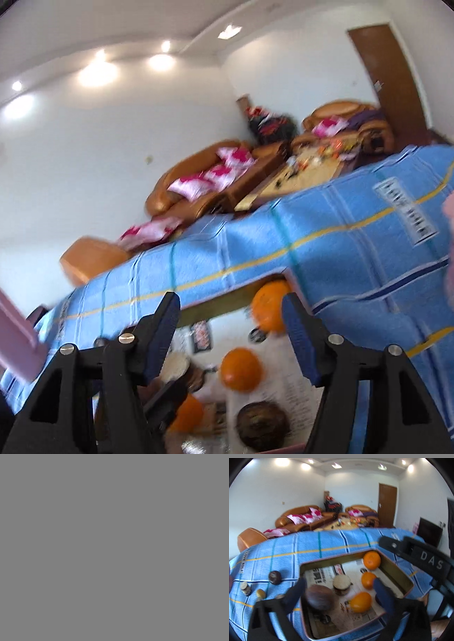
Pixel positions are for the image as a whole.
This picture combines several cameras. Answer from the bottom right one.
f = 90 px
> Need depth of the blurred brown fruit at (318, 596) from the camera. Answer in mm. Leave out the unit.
110
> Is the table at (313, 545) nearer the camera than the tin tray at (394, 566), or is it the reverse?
tin tray
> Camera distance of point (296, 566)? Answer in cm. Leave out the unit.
20.8
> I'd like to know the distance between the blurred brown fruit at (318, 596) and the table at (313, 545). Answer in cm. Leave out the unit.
16.5
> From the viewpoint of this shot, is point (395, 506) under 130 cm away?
no
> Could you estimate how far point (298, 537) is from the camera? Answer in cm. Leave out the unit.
24.9
